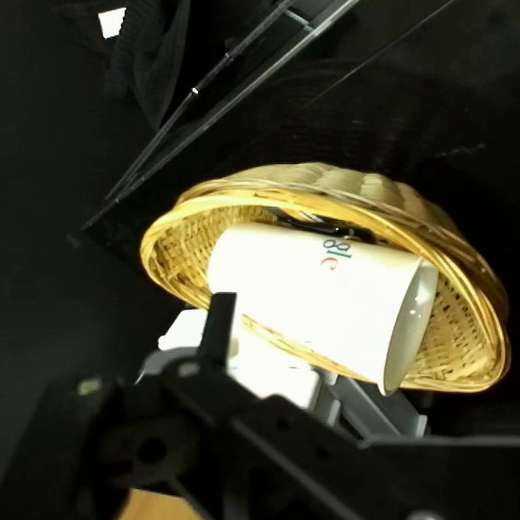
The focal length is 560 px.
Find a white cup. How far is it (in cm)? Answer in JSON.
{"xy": [337, 291], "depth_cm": 31.5}
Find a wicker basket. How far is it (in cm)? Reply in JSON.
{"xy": [461, 361], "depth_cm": 33.5}
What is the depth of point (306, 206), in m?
0.295
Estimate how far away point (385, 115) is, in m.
0.311
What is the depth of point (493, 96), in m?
0.278
